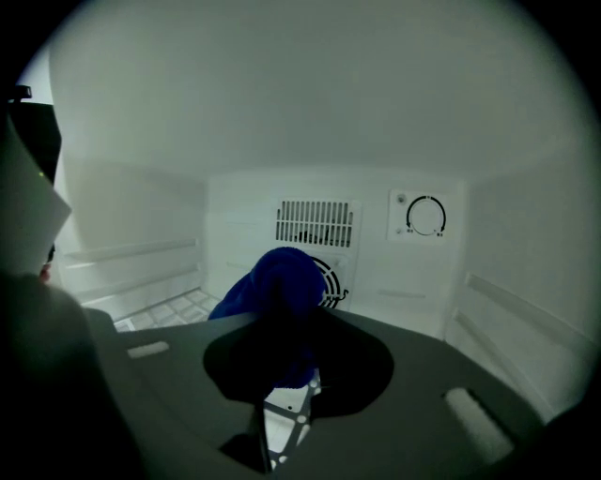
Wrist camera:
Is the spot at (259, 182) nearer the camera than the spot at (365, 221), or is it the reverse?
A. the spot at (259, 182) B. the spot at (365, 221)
B
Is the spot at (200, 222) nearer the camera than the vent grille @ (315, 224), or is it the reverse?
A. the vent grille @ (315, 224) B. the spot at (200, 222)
A
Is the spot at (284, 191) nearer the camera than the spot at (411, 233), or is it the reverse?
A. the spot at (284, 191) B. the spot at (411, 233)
B
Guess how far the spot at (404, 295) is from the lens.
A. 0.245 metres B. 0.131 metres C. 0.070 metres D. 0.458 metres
B
